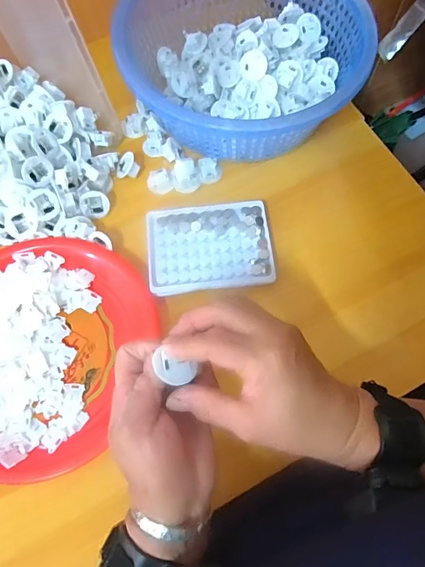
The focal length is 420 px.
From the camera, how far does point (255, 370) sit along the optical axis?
0.265 metres

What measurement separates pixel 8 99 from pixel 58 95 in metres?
0.055

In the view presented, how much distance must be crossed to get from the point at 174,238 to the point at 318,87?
253 mm

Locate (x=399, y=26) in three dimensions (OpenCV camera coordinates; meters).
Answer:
(0.195, -0.267, 0.428)

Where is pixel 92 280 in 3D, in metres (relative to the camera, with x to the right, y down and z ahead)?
(-0.128, -0.004, 0.448)

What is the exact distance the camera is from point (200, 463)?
29.6cm

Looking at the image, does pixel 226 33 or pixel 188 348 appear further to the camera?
pixel 226 33

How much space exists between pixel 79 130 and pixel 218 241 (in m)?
0.212

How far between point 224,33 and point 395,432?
1.674ft

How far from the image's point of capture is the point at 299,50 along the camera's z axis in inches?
19.78

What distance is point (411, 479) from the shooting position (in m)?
0.285

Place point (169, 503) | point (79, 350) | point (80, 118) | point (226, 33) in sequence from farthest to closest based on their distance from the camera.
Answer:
point (226, 33) > point (80, 118) > point (79, 350) > point (169, 503)

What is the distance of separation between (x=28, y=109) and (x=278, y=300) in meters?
0.351

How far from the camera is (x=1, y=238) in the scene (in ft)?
1.476

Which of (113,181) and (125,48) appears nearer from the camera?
(125,48)

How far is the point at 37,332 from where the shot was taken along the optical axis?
42.0 centimetres

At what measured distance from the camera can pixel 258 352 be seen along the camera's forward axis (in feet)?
0.861

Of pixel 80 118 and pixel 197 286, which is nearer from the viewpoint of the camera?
pixel 197 286

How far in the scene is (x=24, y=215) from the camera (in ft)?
1.461

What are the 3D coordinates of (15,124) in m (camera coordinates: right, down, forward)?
(-0.222, -0.180, 0.473)

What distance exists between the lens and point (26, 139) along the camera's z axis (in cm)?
45.8

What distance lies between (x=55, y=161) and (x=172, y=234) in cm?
15.8

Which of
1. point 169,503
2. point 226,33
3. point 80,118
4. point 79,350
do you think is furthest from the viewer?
point 226,33
